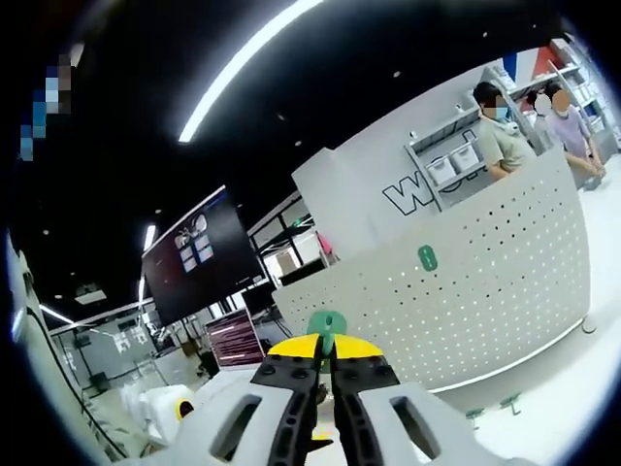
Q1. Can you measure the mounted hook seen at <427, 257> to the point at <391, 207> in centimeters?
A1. 254 cm

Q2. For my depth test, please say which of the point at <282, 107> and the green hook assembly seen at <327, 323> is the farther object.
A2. The point at <282, 107>

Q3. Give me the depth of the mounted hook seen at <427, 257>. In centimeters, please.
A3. 30 cm

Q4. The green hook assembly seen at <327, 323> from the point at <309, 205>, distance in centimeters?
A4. 302 cm

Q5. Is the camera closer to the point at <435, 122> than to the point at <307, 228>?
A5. Yes

